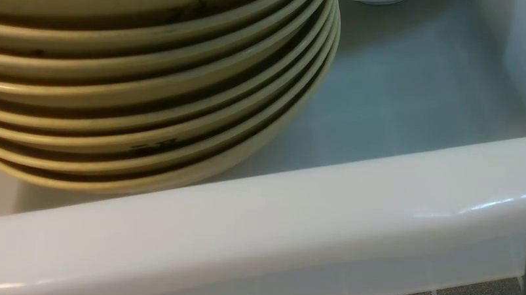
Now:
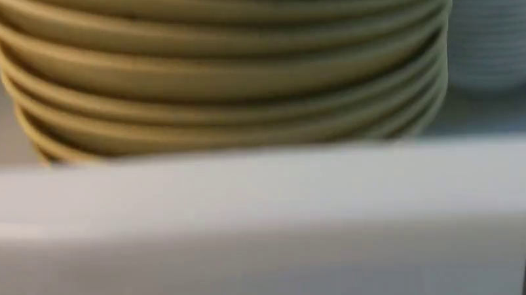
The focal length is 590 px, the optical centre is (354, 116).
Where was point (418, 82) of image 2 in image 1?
[310, 50]
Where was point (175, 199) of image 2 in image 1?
[110, 238]
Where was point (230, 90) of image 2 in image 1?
[140, 97]
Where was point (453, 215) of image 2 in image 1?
[324, 233]
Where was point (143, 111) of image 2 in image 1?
[64, 121]
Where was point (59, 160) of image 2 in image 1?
out of view
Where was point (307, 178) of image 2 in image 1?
[213, 208]
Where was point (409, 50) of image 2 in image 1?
[298, 27]
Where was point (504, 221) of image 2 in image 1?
[360, 233]
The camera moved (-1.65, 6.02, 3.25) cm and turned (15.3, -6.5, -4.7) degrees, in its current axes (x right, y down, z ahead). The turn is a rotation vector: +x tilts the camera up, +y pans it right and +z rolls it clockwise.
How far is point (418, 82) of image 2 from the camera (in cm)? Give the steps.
Same point in image 1: (310, 50)
Lens distortion: small
Corrected for the turn = (310, 50) rotated by (-15.3, 6.5, 4.7) degrees = (376, 208)
Disparity in y = 208 - 82 = 126 px
Pixels from centre = 208 - 116 = 92 px
Depth = (focal length * move down - pixels from centre * move ahead) / disparity = (590 * 6.02 - 92 * 3.25) / 126 = (3551.8 - 299) / 126 = 3252.8 / 126 = 25.8 cm
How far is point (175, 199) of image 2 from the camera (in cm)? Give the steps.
Same point in image 1: (110, 238)
Lens distortion: small
Corrected for the turn = (110, 238) rotated by (-15.3, 6.5, 4.7) degrees = (151, 387)
Disparity in y = 387 - 199 = 188 px
Pixels from centre = 387 - 116 = 271 px
Depth = (focal length * move down - pixels from centre * move ahead) / disparity = (590 * 6.02 - 271 * 3.25) / 188 = (3551.8 - 880.75) / 188 = 2671.05 / 188 = 14.2 cm
